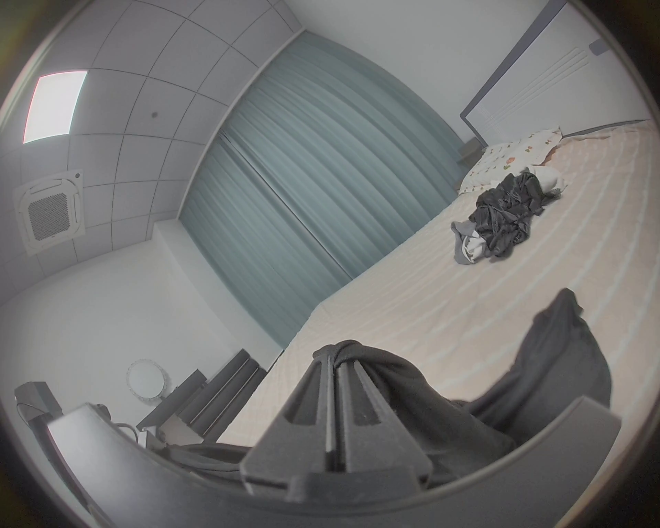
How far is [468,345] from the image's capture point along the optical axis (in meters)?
0.271

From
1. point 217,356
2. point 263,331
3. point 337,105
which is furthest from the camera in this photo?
point 263,331

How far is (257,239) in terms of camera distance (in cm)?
210.4

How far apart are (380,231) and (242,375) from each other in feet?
7.886

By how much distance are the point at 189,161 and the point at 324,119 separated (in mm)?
1912

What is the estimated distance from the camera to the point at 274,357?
242.8cm

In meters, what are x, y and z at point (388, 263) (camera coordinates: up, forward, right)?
(0.007, 1.180, 0.406)

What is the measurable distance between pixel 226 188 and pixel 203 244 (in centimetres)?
102.4

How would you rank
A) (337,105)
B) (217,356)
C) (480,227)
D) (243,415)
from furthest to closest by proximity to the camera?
1. (217,356)
2. (337,105)
3. (243,415)
4. (480,227)

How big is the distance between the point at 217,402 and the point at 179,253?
6.984ft

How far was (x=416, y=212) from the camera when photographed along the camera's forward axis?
4.960ft

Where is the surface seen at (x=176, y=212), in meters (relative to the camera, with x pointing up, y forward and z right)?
(0.871, 2.352, -2.579)

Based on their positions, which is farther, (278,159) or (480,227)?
(278,159)

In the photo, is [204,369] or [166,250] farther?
[166,250]

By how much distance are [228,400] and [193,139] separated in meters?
3.214

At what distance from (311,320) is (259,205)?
56.45 inches

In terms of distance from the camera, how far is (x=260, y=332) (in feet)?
8.320

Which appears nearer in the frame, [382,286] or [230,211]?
[382,286]

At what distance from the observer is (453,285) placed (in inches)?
18.01

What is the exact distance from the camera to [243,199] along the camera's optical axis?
6.519ft

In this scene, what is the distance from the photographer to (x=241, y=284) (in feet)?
7.994

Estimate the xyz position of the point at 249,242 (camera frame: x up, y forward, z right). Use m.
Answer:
(0.280, 2.152, -1.024)

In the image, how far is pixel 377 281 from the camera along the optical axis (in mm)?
1038
